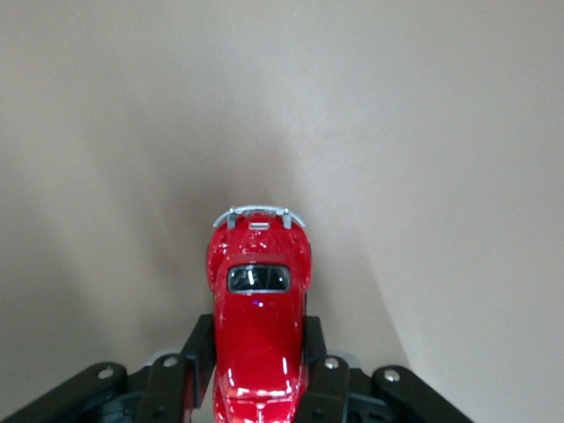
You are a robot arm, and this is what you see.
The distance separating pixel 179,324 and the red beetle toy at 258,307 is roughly 0.14 metres.
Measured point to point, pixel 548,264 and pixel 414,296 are 0.10 metres apart.
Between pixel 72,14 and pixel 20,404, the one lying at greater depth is pixel 20,404.
